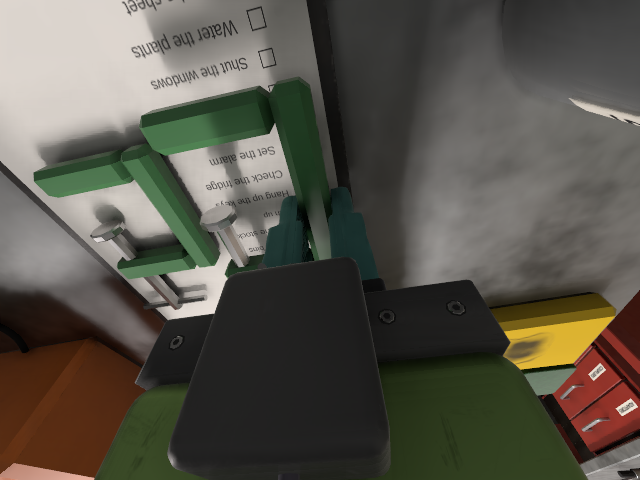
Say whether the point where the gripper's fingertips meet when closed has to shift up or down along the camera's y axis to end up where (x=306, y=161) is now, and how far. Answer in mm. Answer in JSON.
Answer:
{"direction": "up", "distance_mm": 19}

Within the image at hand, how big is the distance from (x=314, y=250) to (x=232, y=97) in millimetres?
92

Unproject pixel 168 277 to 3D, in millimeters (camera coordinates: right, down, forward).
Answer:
(-142, 35, 234)

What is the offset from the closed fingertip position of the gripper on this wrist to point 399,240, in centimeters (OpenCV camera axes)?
(7.0, 1.9, 6.0)

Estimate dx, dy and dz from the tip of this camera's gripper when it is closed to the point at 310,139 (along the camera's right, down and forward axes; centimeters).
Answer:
(-0.4, -2.7, -4.4)

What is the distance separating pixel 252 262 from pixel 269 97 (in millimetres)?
104

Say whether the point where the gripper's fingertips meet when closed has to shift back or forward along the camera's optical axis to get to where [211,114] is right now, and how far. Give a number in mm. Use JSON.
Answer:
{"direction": "back", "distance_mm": 52}

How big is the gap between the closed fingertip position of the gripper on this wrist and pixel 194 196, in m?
0.09

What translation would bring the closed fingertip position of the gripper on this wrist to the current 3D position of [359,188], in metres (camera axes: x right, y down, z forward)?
(0.030, -0.019, 0.027)

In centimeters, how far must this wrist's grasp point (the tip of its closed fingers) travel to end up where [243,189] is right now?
6.0

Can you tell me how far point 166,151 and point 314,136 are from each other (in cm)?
6.9

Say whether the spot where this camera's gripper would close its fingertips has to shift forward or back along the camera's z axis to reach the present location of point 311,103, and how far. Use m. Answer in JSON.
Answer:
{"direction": "back", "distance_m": 0.050}

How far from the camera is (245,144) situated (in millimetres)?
158

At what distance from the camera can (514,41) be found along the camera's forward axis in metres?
0.12

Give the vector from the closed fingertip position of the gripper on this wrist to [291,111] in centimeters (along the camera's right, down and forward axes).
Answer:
(-1.1, -3.6, -5.2)

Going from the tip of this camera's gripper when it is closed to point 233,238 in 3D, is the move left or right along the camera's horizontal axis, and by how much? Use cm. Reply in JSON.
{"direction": "left", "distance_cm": 5.3}

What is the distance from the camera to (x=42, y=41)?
0.406 feet

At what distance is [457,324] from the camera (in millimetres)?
62

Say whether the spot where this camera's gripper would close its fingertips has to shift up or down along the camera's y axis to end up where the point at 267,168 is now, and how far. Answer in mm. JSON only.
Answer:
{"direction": "up", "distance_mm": 30}

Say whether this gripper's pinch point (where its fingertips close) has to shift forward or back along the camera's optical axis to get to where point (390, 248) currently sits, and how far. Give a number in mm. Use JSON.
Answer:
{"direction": "forward", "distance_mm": 66}
